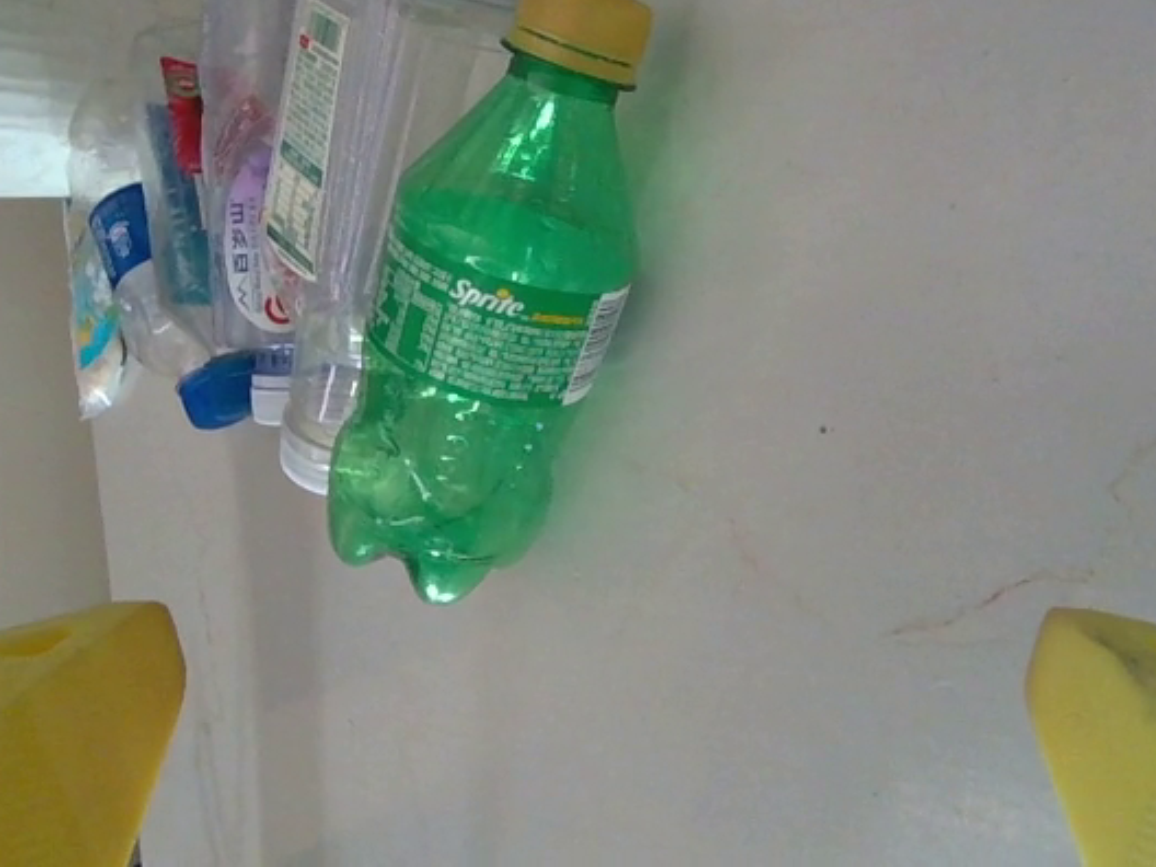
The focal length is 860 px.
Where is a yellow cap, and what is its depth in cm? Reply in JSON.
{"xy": [576, 22], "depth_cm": 18.0}
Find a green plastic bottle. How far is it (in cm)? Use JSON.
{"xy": [506, 270], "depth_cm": 18.6}
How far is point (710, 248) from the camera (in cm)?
21.0
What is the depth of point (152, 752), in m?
0.09
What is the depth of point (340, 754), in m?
0.37
